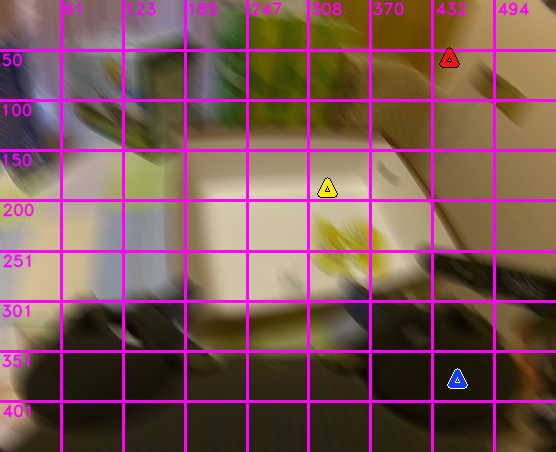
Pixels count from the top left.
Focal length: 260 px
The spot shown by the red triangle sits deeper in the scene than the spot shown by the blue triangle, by 51 centimetres.
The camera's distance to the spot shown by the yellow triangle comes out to 45 centimetres.
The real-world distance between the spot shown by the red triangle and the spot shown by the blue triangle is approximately 92 centimetres.
